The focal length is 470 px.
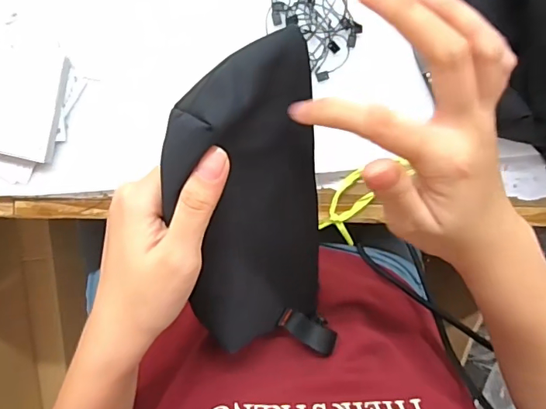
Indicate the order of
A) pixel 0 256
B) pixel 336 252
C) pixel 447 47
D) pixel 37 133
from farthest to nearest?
pixel 0 256
pixel 336 252
pixel 37 133
pixel 447 47

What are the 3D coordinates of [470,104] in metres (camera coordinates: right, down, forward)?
(0.091, -0.046, 0.226)

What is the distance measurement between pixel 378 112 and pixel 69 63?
11.18 inches

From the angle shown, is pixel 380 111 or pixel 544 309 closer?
pixel 380 111

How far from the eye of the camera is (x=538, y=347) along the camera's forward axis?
306mm

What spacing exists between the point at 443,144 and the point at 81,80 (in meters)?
0.305

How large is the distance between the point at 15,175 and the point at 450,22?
1.155 ft

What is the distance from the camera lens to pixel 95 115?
0.402m

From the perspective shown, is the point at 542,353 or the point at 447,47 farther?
the point at 542,353

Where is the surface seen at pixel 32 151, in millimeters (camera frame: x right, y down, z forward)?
(-198, -44, 375)

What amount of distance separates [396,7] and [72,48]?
29.0 cm

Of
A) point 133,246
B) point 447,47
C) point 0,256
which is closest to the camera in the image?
point 447,47

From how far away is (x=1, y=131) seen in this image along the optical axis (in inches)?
14.87

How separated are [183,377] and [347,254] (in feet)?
0.642

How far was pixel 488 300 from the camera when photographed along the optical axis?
30.5 centimetres

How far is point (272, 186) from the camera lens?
267mm

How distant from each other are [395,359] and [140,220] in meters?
0.200

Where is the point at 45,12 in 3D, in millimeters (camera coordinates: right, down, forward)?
(-193, -164, 387)

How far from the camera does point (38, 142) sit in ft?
1.230

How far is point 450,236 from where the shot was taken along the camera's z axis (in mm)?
250

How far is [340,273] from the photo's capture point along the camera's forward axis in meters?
0.393

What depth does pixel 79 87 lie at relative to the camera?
394 millimetres

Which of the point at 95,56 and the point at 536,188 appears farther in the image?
the point at 536,188
